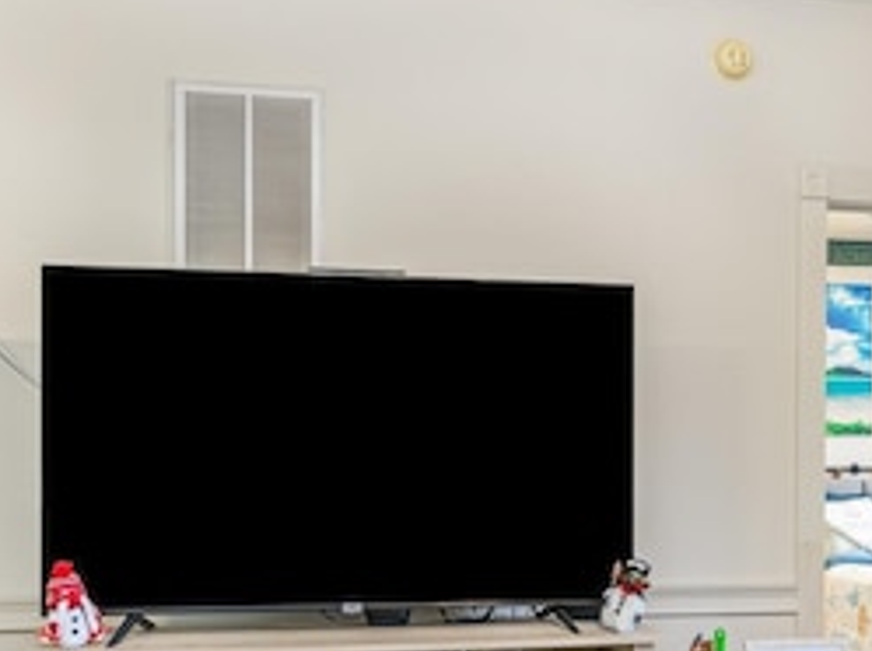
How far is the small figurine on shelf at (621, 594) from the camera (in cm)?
292.4
